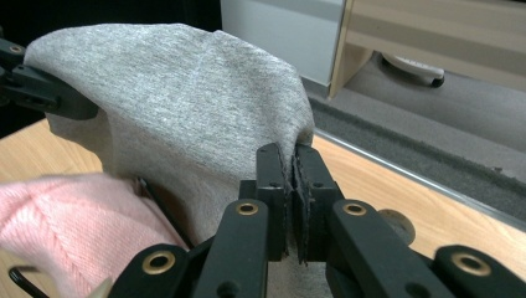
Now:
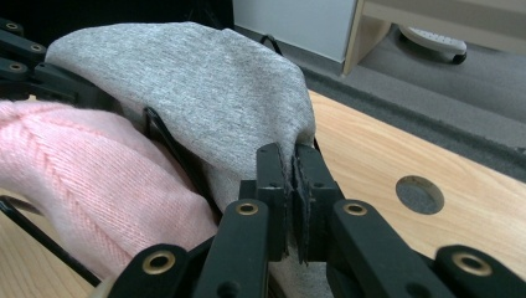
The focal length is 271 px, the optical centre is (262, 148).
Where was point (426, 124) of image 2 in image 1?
[408, 145]
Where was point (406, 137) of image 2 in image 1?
[381, 171]
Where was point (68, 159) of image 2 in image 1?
[74, 236]
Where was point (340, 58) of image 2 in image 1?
[326, 82]
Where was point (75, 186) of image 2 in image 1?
[79, 261]
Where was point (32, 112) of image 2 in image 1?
[42, 191]
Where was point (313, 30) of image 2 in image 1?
[299, 55]
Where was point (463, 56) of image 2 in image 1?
[441, 80]
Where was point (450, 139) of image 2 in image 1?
[432, 160]
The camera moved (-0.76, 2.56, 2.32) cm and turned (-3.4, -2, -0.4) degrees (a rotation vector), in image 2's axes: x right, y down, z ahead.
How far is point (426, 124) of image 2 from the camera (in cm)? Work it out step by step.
Match in image 1: (408, 145)
Lens distortion: small
With the camera's turn undone = (408, 145) rotated by (3.4, 2, 0.4) degrees = (421, 130)
Parallax in y = 130 - 124 = 6 px, too small to triangulate
Depth ≈ 118.0 cm
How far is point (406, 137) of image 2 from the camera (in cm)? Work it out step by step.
Match in image 1: (381, 171)
Lens distortion: small
With the camera's turn undone = (381, 171) rotated by (3.4, 2, 0.4) degrees = (392, 156)
Parallax in y = 156 - 137 = 19 px
Pixels from centre = 156 - 148 = 8 px
Depth = (focal length × move down - pixels from centre × move ahead) / parallax = (271 × 2.56 - 8 × 2.32) / 19 = (693.76 - 18.56) / 19 = 675.2 / 19 = 35.5 cm
